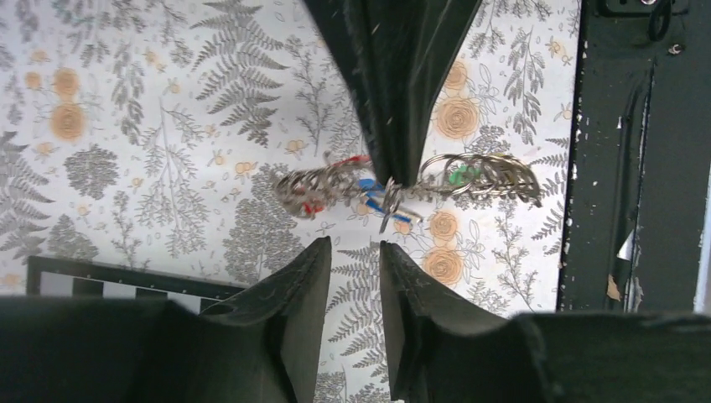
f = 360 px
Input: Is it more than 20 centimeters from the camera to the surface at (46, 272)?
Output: Yes
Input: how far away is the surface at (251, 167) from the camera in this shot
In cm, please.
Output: Roughly 37.2 centimeters
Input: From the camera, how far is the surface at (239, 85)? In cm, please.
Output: Roughly 36.7 centimeters
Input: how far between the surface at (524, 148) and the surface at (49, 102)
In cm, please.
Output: Roughly 50.0 centimeters
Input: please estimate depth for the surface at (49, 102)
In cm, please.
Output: Roughly 38.7 centimeters
